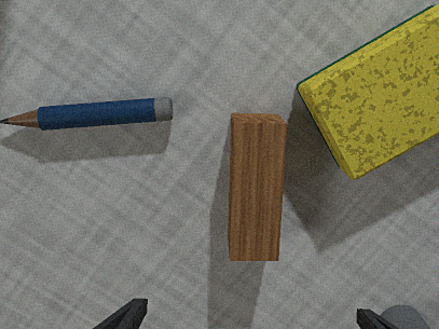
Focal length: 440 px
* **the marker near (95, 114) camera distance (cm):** 23
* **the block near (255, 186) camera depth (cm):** 23
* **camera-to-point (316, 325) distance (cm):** 29
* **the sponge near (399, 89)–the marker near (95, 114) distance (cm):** 16
